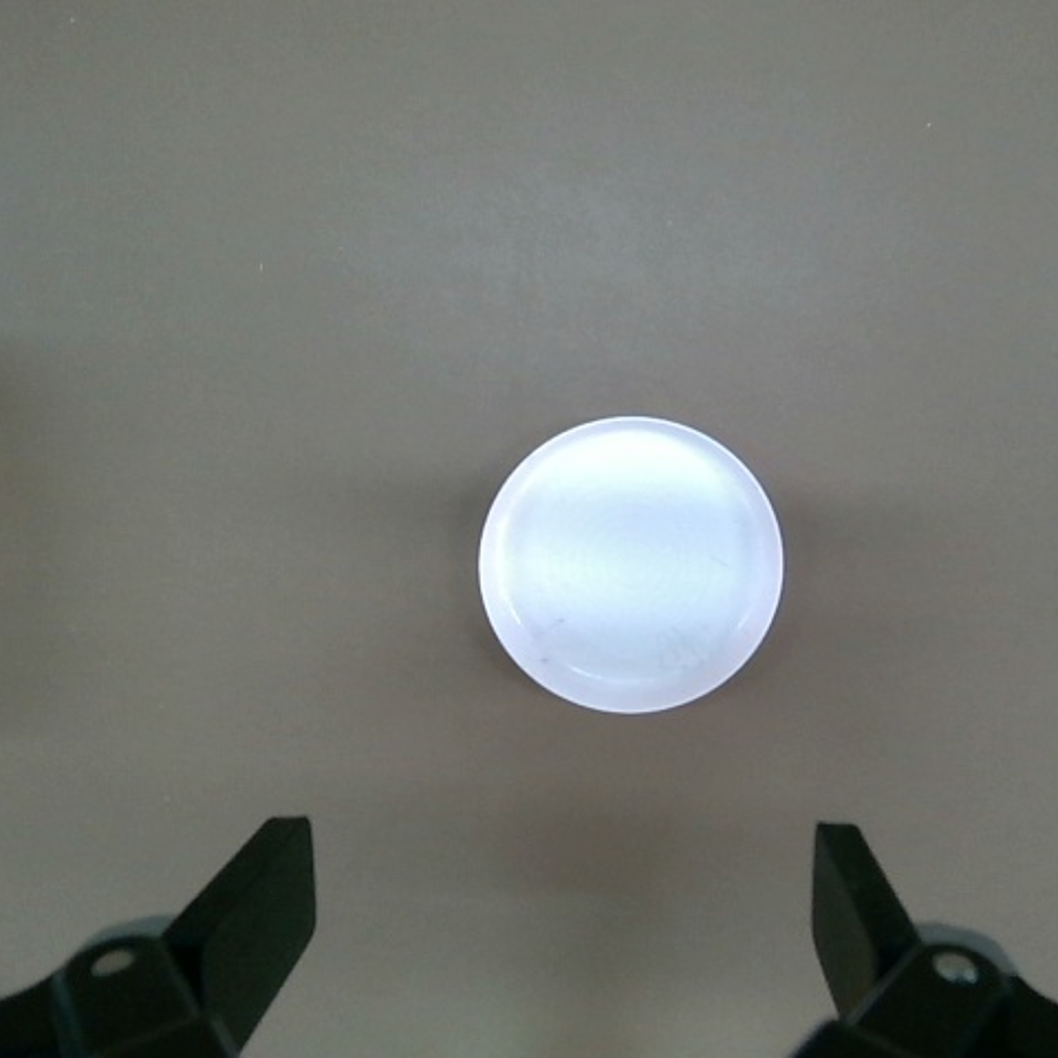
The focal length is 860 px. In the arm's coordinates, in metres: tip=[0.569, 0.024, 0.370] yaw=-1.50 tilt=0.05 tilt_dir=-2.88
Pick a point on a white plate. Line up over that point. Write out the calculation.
White plate: at (629, 563)
Where the gripper would land: (597, 532)
Offset right in the picture ≈ 0.020 m
Offset up in the picture ≈ -0.020 m
Picture right, in the arm's axes = (cos(yaw), sin(yaw)) = (cos(-1.50), sin(-1.50)) = (0.071, -0.997)
Picture up, in the arm's axes = (-sin(yaw), cos(yaw)) = (0.997, 0.071)
Move = offset right * picture right + offset up * picture up = 0.020 * (0.071, -0.997) + (-0.020) * (0.997, 0.071) = (-0.019, -0.021) m
Target = tip + move = (0.569, 0.024) + (-0.019, -0.021) = (0.550, 0.003) m
Length of the move = sqrt((-0.019)^2 + (-0.021)^2) = 0.028 m
Lined up before the move (within 0.02 m)? 0.028 >= 0.02, so no
